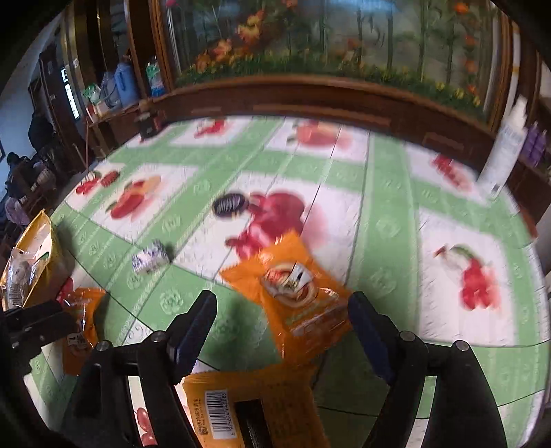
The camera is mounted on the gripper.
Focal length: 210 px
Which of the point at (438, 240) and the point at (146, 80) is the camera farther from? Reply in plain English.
Of the two, the point at (438, 240) and the point at (146, 80), the farther is the point at (146, 80).
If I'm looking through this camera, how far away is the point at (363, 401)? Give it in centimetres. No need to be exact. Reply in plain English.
The point at (363, 401) sits 9cm from the camera.
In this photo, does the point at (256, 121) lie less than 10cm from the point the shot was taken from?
No
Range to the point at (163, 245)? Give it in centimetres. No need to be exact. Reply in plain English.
The z-distance from the camera to the point at (163, 245) is 18cm.
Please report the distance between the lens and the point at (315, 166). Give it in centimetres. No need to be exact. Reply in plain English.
The point at (315, 166) lies at roughly 24cm from the camera.
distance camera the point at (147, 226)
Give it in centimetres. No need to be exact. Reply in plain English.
The camera's distance to the point at (147, 226) comes out to 20cm.
